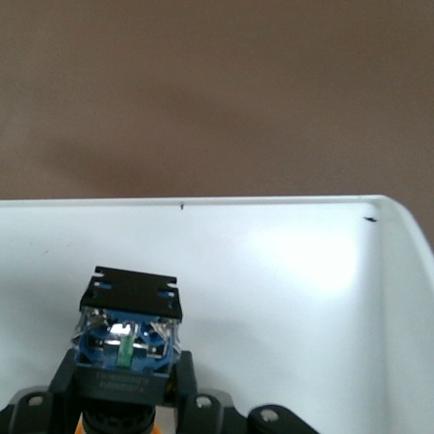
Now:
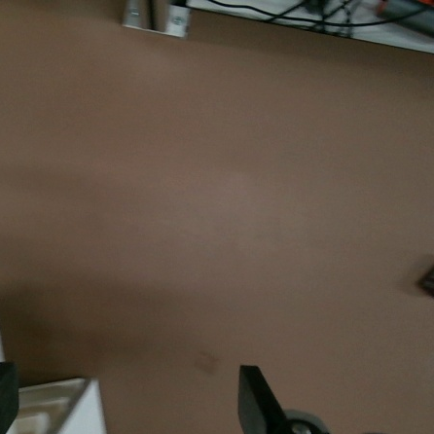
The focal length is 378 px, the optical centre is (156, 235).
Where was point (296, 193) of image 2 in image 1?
out of view
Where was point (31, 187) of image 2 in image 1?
[279, 143]
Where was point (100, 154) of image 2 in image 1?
[378, 118]
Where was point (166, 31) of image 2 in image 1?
out of view
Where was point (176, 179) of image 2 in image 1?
out of view
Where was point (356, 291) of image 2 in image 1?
out of view
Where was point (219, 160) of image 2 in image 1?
out of view
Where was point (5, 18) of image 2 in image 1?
out of view
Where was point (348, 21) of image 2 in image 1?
out of view
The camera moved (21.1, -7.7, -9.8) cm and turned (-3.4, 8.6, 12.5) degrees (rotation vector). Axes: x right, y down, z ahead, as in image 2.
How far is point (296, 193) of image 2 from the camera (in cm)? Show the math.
Same point in image 1: out of view, so can't triangulate
Depth by eye ~ 49.2 cm
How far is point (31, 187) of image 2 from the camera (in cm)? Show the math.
Same point in image 1: (279, 143)
Lens distortion: small
Corrected for the turn = (279, 143) rotated by (3.4, -8.6, -12.5) degrees = (196, 104)
Parallax in x = 196 - 31 = 165 px
Pixels from centre = 196 - 156 = 40 px
Depth = (focal length * move right - pixels from centre * move ahead) / parallax = (378 * 21.1 - 40 * (-9.8)) / 165 = (7975.8 - (-392)) / 165 = 8367.8 / 165 = 50.7 cm
